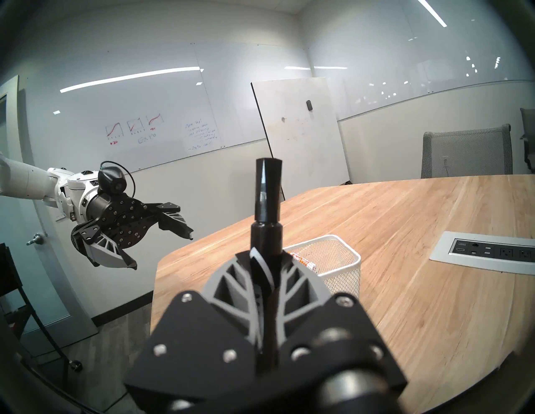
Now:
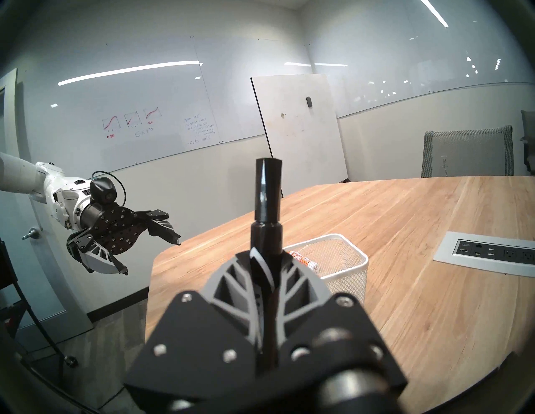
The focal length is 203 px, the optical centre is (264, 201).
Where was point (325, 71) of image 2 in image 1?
[324, 74]
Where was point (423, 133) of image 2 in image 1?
[422, 134]
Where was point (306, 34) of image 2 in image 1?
[305, 38]
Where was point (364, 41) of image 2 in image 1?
[363, 43]
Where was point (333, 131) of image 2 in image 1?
[334, 133]
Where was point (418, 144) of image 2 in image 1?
[417, 145]
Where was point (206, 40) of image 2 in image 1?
[206, 47]
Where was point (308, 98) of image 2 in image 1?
[308, 101]
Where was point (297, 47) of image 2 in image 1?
[296, 51]
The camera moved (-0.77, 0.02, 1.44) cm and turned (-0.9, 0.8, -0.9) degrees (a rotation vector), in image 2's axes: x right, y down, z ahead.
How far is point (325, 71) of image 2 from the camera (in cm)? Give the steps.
Match in image 1: (324, 74)
Lens distortion: too large to triangulate
Estimated depth ~ 271.7 cm
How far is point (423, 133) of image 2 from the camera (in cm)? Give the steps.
Match in image 1: (422, 134)
Lens distortion: too large to triangulate
Estimated depth ~ 202.0 cm
